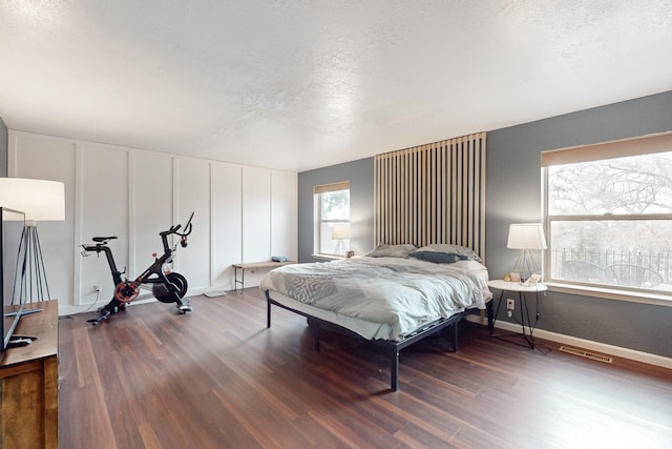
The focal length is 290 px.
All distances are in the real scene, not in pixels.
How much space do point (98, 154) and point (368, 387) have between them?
482cm

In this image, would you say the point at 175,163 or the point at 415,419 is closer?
the point at 415,419

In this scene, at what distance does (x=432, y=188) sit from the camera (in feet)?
13.9

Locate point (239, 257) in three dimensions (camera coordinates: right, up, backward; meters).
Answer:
(-1.88, -0.64, -5.73)

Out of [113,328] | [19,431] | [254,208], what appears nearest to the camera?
[19,431]

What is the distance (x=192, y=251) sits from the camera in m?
5.14

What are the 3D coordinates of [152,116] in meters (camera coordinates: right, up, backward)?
(-2.00, 1.18, -3.21)

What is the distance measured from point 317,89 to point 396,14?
3.50 ft

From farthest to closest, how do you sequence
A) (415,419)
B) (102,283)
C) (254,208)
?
(254,208)
(102,283)
(415,419)

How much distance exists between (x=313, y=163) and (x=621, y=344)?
4.87 m

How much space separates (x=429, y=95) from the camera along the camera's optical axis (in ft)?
8.84

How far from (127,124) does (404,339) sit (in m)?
3.84

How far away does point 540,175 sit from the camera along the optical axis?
330 centimetres

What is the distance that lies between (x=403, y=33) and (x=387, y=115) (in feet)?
4.55

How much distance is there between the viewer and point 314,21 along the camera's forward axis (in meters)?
1.71

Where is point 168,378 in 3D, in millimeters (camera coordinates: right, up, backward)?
(-1369, -1253, -2396)

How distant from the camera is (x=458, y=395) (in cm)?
214

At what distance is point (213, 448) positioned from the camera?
1.64m

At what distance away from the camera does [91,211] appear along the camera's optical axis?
13.9ft

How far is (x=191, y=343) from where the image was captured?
3.10m

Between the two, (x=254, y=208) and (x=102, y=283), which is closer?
(x=102, y=283)

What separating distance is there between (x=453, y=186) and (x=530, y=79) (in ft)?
5.75
